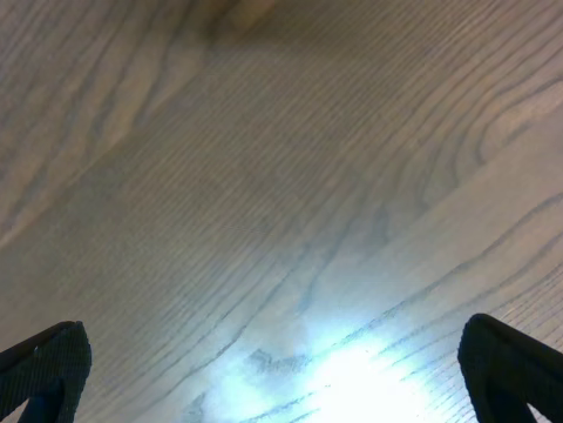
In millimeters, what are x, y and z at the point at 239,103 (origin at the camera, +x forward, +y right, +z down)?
(265, -29, -75)

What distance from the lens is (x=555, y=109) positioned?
10.53 inches

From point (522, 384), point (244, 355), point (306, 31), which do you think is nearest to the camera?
point (522, 384)

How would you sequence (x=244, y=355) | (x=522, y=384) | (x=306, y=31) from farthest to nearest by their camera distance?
(x=244, y=355) > (x=306, y=31) > (x=522, y=384)

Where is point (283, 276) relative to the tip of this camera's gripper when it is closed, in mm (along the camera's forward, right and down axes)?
(182, 4, 13)

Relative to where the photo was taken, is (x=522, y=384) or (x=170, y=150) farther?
(x=170, y=150)

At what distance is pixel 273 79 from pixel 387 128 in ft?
0.283

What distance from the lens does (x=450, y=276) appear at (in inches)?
10.98

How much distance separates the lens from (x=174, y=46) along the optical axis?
0.260 metres

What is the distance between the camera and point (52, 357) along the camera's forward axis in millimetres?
80

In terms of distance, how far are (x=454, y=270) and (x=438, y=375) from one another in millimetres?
80

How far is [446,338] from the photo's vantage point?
0.932 feet

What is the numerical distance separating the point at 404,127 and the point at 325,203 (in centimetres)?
7.6

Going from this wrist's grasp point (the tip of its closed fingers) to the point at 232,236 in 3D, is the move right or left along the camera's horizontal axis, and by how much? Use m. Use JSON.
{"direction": "left", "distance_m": 0.032}

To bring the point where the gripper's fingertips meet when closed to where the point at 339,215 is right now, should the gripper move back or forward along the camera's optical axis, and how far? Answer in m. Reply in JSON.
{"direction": "forward", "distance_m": 0.178}

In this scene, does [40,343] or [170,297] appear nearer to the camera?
[40,343]

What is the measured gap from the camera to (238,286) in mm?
278

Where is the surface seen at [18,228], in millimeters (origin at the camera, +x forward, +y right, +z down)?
(272, -193, 12)

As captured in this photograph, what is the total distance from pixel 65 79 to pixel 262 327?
226 millimetres

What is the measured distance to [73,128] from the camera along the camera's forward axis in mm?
265

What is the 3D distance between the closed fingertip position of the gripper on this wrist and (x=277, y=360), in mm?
204

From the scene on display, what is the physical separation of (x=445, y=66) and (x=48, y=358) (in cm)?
27.9

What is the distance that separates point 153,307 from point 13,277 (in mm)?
107

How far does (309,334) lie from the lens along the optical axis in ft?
0.926

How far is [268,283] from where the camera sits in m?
0.278

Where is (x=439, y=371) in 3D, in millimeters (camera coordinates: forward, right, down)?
(287, 118, 120)
